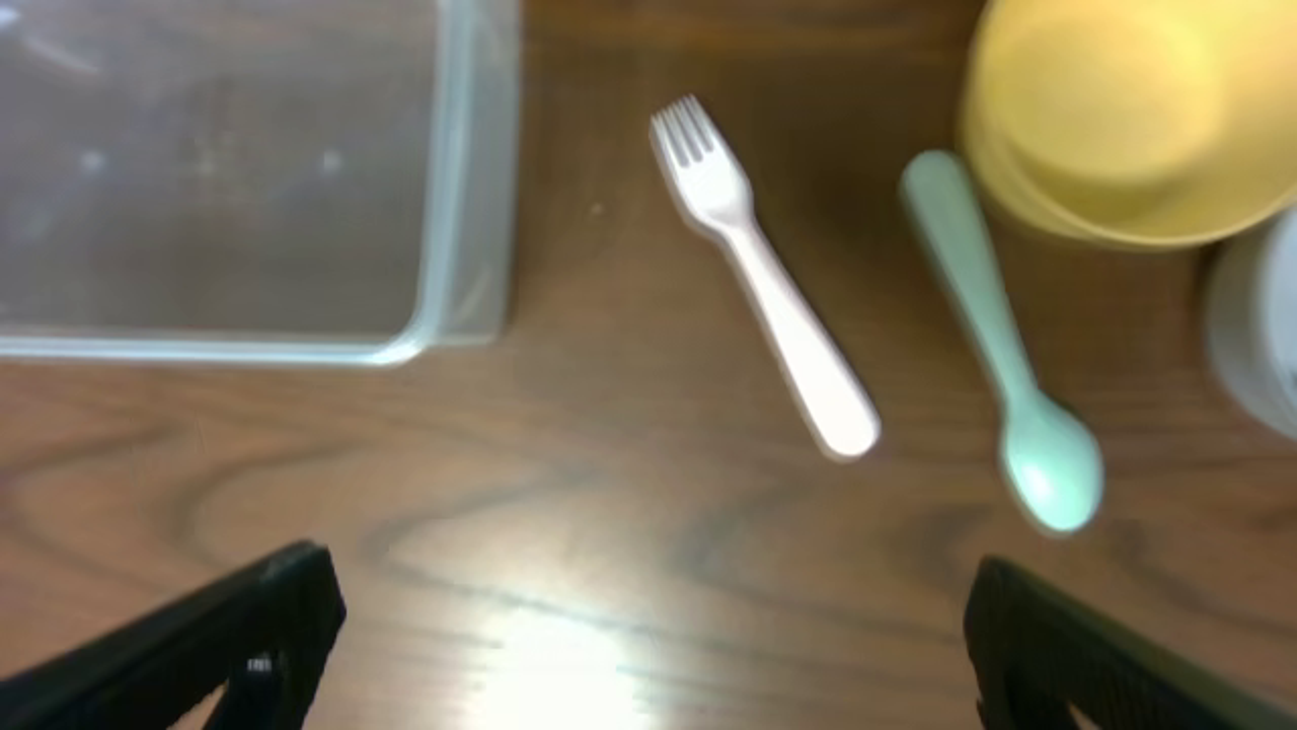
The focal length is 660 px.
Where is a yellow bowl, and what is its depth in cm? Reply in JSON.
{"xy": [1131, 92], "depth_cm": 26.1}
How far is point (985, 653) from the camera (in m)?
0.089
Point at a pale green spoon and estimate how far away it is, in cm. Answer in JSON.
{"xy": [1050, 459], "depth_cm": 25.4}
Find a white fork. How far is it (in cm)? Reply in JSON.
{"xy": [700, 165], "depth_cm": 27.6}
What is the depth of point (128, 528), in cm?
30.4
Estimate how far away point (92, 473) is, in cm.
30.6
